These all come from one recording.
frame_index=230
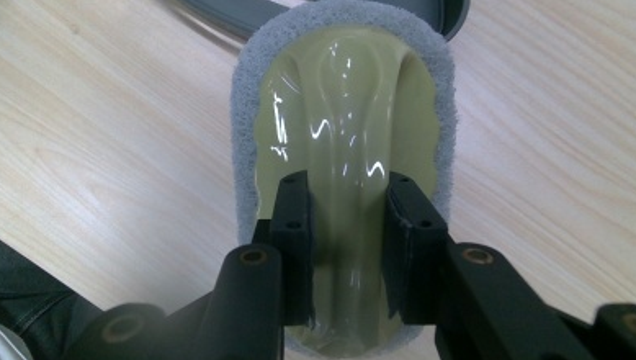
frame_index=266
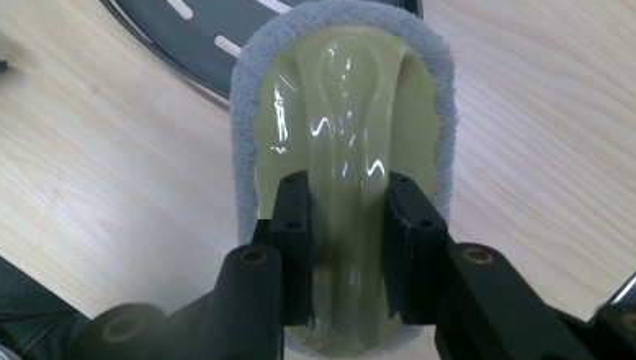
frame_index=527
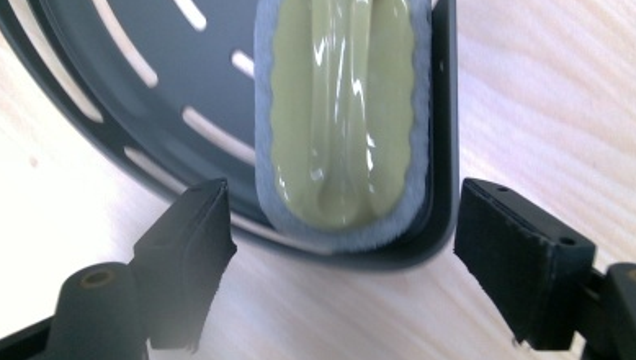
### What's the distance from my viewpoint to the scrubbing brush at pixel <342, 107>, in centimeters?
~14.3 centimeters

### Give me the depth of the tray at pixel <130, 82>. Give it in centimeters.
~19.2 centimeters

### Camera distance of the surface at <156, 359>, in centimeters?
~20.4 centimeters

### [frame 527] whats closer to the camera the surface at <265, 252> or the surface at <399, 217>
the surface at <399, 217>

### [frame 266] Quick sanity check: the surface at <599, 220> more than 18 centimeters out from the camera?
yes

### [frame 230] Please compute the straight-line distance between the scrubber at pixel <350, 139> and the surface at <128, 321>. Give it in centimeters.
~6.0 centimeters

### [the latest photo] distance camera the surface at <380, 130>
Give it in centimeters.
~14.8 centimeters

